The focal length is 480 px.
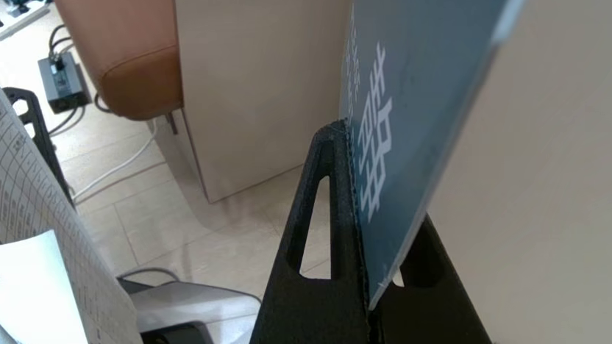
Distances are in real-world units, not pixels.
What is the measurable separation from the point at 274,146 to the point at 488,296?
0.568 meters

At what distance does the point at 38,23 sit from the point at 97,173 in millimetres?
747

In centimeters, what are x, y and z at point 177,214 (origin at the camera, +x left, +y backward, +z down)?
(31.0, -113.6, 10.2)

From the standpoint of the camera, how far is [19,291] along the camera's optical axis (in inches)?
8.55

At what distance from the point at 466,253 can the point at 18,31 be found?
5.239 ft

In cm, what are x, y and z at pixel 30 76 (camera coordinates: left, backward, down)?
(84.6, -143.1, -29.1)

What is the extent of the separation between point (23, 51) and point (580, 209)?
1.621 metres

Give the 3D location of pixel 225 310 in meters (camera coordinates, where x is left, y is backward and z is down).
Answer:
(0.125, -0.729, 0.213)

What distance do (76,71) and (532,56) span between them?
4.222 feet

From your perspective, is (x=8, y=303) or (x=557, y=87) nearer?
(x=8, y=303)

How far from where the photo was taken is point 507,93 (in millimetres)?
541

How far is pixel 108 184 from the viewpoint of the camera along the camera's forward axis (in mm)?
1201

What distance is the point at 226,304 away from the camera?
0.734 meters

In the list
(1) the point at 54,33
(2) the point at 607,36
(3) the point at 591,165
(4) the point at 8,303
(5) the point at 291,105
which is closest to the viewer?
(4) the point at 8,303

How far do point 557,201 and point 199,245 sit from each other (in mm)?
759

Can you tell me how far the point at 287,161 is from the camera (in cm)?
118.6

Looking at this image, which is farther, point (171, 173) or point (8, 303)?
point (171, 173)

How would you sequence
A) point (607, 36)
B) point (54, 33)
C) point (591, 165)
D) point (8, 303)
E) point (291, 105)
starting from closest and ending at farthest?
point (8, 303) < point (607, 36) < point (591, 165) < point (291, 105) < point (54, 33)

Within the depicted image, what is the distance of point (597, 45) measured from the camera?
436 millimetres

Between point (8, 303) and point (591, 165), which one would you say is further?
point (591, 165)

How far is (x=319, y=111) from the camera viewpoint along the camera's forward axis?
1.125 m

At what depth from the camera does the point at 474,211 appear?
0.703 meters

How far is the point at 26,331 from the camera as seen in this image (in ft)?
0.764
